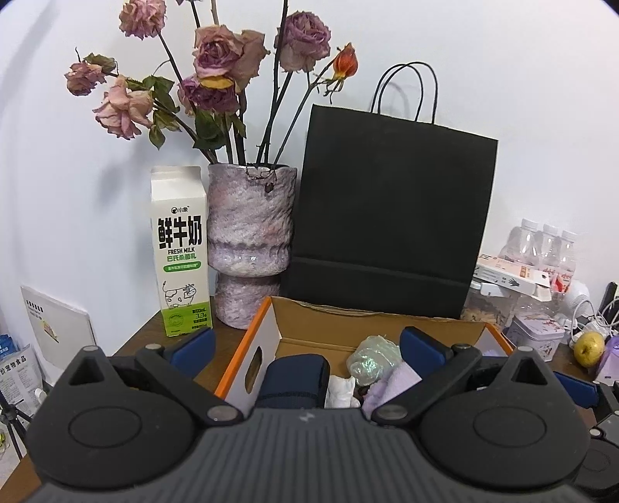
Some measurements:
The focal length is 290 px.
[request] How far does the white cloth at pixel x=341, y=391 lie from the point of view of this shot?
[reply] Roughly 28.4 centimeters
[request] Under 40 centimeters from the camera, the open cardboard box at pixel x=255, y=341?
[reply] Yes
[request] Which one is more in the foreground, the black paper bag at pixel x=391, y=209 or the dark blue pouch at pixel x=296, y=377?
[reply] The dark blue pouch
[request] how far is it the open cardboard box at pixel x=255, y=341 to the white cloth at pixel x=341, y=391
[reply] Roughly 10.8 centimeters
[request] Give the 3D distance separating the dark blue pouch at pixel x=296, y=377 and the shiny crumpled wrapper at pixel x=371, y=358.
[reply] Roughly 9.2 centimeters
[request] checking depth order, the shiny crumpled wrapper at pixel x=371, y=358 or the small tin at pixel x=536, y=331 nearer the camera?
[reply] The shiny crumpled wrapper
